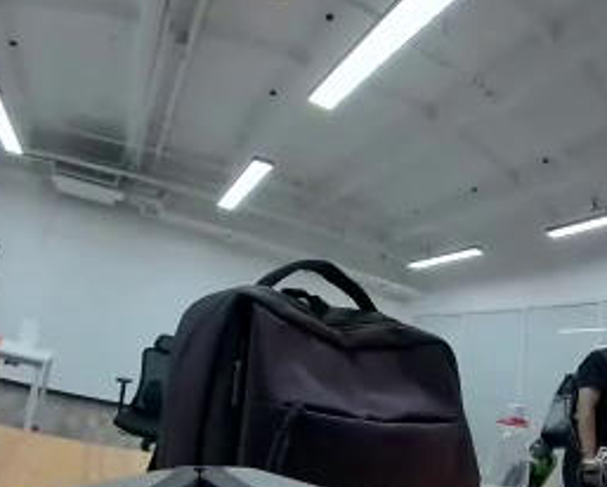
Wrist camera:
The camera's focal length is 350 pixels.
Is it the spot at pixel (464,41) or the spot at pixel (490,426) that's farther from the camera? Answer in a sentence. That's the spot at pixel (490,426).
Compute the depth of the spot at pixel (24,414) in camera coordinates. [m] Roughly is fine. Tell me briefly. Around 2.5 m.
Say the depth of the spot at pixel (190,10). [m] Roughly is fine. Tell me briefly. 2.5 m.
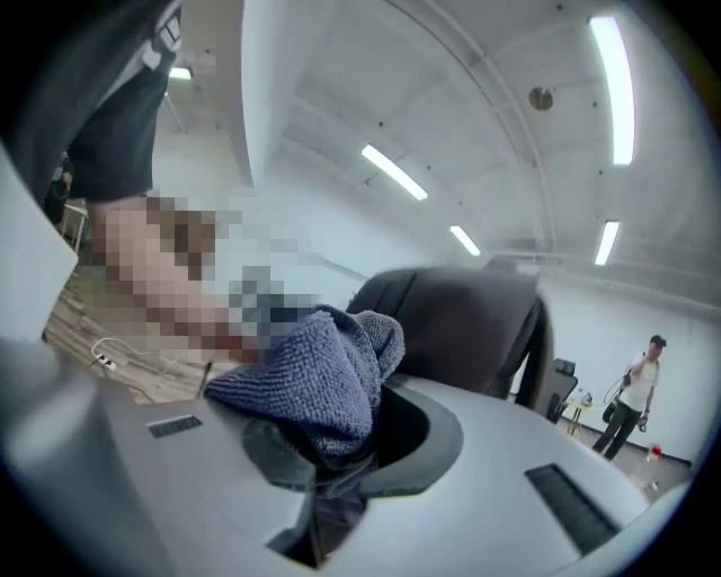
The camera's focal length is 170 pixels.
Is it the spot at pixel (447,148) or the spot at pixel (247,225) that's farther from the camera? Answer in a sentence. That's the spot at pixel (247,225).
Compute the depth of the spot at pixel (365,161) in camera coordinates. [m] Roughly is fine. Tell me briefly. Around 2.7 m.
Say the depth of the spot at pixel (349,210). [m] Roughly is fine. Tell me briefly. 3.5 m.
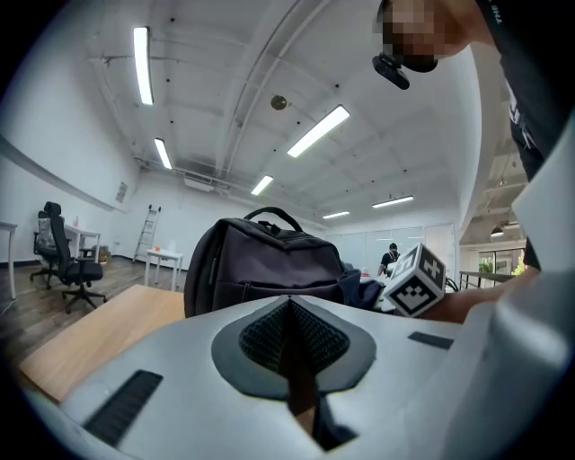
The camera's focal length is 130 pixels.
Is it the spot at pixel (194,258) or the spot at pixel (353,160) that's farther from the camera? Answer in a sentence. That's the spot at pixel (353,160).
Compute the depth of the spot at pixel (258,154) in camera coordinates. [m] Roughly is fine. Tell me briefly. Around 3.4 m.
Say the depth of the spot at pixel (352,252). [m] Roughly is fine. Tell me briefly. 5.1 m.
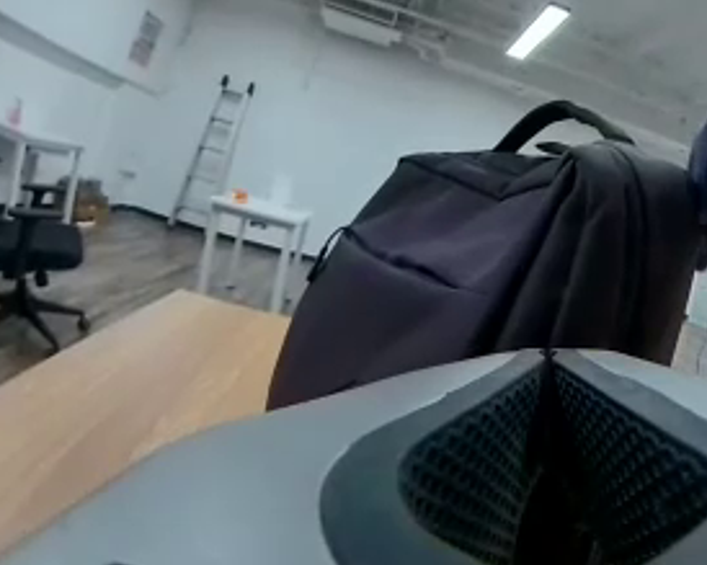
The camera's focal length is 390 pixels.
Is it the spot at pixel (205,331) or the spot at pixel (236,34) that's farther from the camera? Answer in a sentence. That's the spot at pixel (236,34).
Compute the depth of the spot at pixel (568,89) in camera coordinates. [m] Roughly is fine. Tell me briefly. Around 3.9 m.
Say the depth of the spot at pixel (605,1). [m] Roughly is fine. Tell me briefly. 2.7 m.
